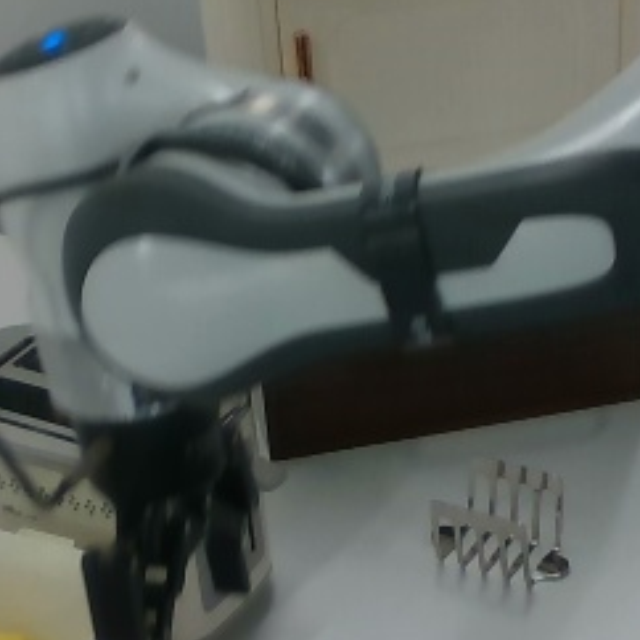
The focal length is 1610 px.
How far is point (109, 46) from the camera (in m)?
0.697
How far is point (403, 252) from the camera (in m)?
0.594
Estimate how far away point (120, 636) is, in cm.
82.0
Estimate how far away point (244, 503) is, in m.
0.912
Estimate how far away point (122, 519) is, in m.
0.813
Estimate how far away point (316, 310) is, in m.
0.612
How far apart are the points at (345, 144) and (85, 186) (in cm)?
11.6
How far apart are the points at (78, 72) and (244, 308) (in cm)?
15.1
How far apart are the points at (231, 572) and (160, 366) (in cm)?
30.7
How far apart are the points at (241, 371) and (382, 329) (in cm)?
6.0
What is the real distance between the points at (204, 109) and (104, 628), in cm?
27.4
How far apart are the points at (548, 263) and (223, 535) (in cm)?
36.9
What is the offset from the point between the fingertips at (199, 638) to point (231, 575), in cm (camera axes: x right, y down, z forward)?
1.7, -3.3, 2.5
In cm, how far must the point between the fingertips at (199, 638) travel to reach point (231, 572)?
4.5
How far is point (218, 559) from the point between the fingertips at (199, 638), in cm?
4.8
